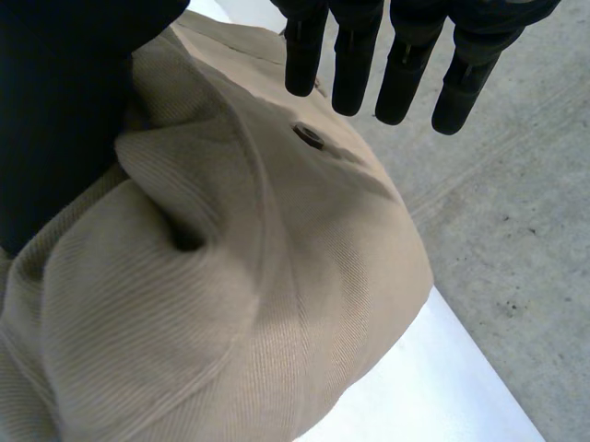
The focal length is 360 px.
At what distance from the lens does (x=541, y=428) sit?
0.492m

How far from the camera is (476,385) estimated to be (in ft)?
1.256

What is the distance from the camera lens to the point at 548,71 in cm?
57.1

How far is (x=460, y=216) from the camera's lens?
60.2 centimetres

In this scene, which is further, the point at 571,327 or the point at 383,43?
the point at 383,43

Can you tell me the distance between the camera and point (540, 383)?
0.503 metres

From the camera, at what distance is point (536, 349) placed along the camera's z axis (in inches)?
20.18

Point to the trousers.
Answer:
(230, 275)

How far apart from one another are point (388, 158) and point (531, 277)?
307 mm

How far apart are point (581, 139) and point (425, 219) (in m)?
0.249

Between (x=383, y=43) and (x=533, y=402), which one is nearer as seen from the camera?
(x=533, y=402)

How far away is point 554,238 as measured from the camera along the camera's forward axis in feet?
1.723

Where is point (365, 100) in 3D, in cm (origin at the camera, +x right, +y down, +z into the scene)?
(15.0, -23.9, 74.0)

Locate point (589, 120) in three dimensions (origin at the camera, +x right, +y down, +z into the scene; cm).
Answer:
(43.8, -14.4, 52.9)

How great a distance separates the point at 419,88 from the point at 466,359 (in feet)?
1.587

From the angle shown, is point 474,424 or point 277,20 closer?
point 474,424

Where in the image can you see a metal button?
[309,136]

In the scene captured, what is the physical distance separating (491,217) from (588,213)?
0.121m

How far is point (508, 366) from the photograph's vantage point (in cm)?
52.6
